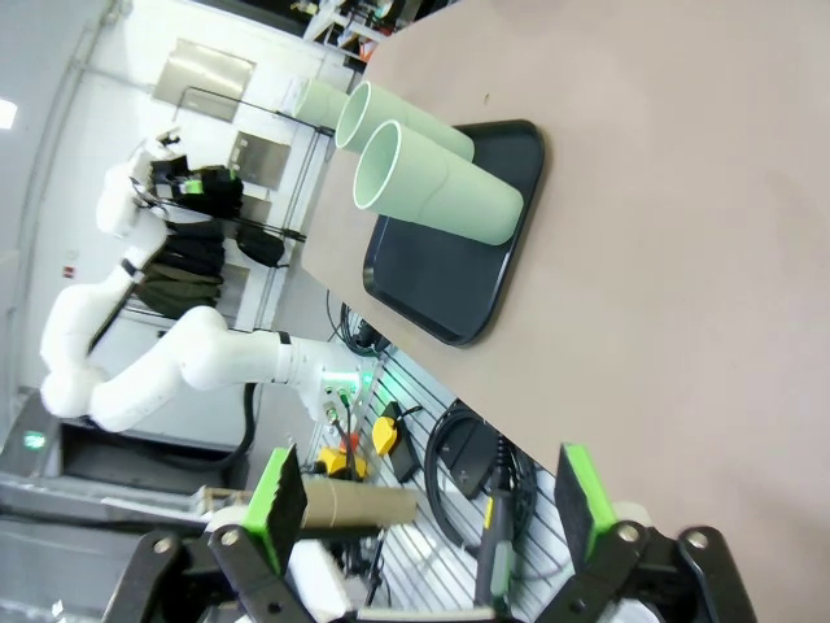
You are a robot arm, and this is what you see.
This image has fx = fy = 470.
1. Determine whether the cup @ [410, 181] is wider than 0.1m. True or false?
false
